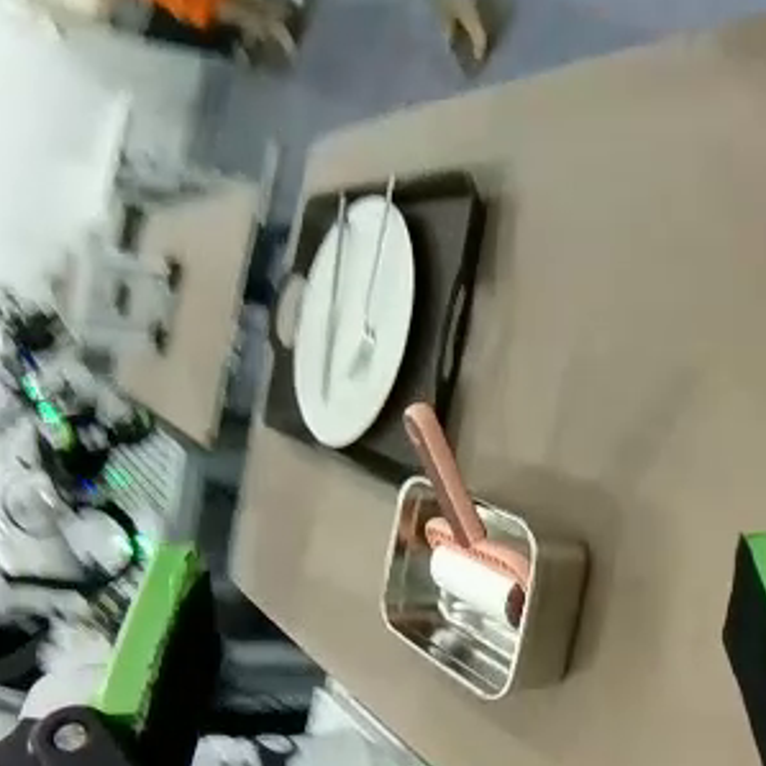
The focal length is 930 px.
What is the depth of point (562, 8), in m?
2.271
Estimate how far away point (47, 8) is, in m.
3.656
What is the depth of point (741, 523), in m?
0.516
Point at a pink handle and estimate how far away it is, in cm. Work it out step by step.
Pixel: (421, 418)
Opposite edges: (413, 403), (475, 544)
Size in pixels = sqrt((475 - 413)^2 + (544 - 403)^2) = 154 px
True size: about 10.8 cm
Depth = focal length * true size / size in pixels = 930 * 10.8 / 154 = 65.2 cm
